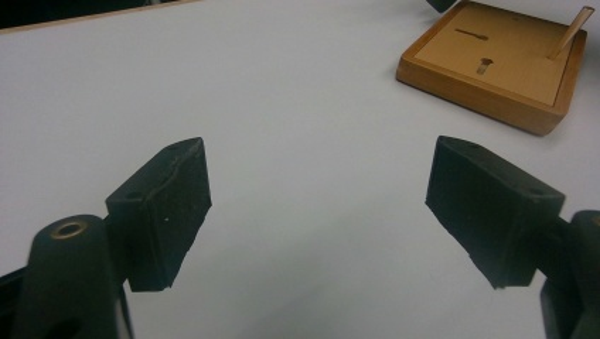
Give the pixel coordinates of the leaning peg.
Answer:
[570,31]

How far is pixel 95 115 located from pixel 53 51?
0.375ft

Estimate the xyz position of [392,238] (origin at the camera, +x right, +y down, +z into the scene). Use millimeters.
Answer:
(49, 36, 162)

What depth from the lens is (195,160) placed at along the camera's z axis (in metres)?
0.093

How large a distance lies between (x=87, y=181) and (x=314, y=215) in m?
0.132

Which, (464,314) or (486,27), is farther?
(486,27)

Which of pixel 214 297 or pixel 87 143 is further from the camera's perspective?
pixel 87 143

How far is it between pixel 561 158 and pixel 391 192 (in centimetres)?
13.0

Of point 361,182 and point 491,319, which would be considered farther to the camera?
point 361,182

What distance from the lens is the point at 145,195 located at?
7.0 centimetres

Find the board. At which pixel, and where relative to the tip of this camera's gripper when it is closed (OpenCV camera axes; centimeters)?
(497, 92), offset (14.2, -5.3, 11.9)

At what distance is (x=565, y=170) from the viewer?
20.2 centimetres

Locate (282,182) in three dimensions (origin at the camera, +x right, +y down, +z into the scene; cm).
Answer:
(-1.1, 0.8, 18.3)

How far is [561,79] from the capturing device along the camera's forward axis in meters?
0.250

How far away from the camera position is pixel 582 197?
18.7cm

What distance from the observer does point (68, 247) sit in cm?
6.2

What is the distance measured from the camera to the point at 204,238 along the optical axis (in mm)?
156

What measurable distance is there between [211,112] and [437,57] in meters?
0.196

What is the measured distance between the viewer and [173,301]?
5.28 inches
